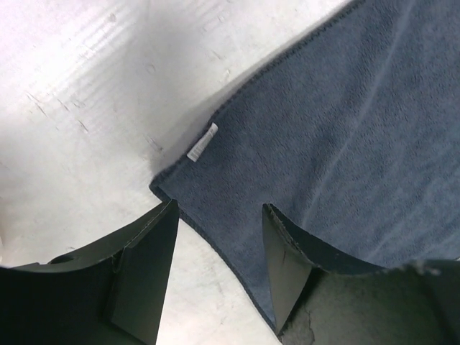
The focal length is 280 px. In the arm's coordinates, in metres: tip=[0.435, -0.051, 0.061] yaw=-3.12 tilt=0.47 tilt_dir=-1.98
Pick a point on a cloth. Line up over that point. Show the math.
Cloth: pixel (341, 136)
Going straight down, the gripper lands at: (208, 171)
Gap right in the picture ≈ 0.094 m
Gap up in the picture ≈ 0.019 m
Picture right, in the arm's axes = (cos(yaw), sin(yaw)) = (cos(-3.12), sin(-3.12)) = (-1.000, -0.022)
Picture up, in the arm's axes = (-sin(yaw), cos(yaw)) = (0.022, -1.000)
Move = gap right * picture right + gap up * picture up = 0.094 * (-1.000, -0.022) + 0.019 * (0.022, -1.000) = (-0.094, -0.021) m
Goal = tip + move = (0.435, -0.051) + (-0.094, -0.021) = (0.341, -0.072) m
Length of the move = sqrt((-0.094)^2 + (-0.021)^2) = 0.096 m
Already lined up (within 0.02 m)? 0.096 >= 0.02, so no
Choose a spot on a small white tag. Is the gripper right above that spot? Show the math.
Small white tag: pixel (197, 150)
Going straight down, the gripper lands at: (208, 171)
Gap right in the picture ≈ -0.007 m
Gap up in the picture ≈ 0.015 m
Picture right, in the arm's axes = (cos(yaw), sin(yaw)) = (cos(-3.12), sin(-3.12)) = (-1.000, -0.022)
Picture up, in the arm's axes = (-sin(yaw), cos(yaw)) = (0.022, -1.000)
Move = gap right * picture right + gap up * picture up = -0.007 * (-1.000, -0.022) + 0.015 * (0.022, -1.000) = (0.007, -0.015) m
Goal = tip + move = (0.435, -0.051) + (0.007, -0.015) = (0.442, -0.066) m
Length of the move = sqrt(0.007^2 + (-0.015)^2) = 0.017 m
Lined up (within 0.02 m)? 0.017 < 0.02, so yes
